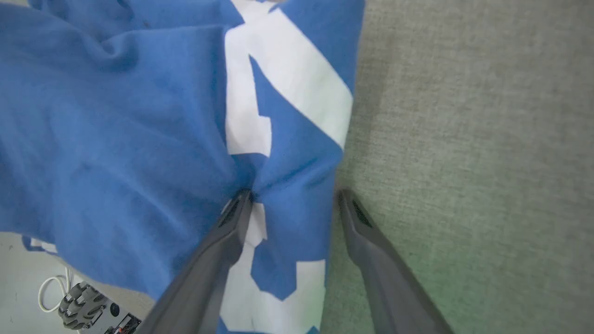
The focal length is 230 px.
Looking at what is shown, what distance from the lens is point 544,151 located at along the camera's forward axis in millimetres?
73

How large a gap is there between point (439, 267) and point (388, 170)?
0.133ft

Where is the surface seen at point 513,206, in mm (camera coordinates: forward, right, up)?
(75, 73, -7)

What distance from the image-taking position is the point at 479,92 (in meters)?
0.079

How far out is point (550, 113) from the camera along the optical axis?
0.072m

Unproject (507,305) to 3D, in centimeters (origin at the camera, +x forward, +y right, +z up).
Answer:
(7.8, 7.6, -4.4)

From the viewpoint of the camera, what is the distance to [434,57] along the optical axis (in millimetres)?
84

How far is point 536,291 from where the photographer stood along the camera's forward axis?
75 mm

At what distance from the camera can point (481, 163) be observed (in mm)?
78

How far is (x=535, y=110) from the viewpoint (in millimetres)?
74

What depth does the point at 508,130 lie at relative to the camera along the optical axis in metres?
0.076

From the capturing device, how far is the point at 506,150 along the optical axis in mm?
76

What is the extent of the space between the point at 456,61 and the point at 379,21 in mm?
34

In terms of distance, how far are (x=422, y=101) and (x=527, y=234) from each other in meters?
0.058

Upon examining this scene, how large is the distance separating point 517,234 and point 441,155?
37 millimetres

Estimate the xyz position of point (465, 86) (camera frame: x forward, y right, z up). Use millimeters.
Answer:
(80, 60, 35)

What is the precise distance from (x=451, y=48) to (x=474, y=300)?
0.093 metres
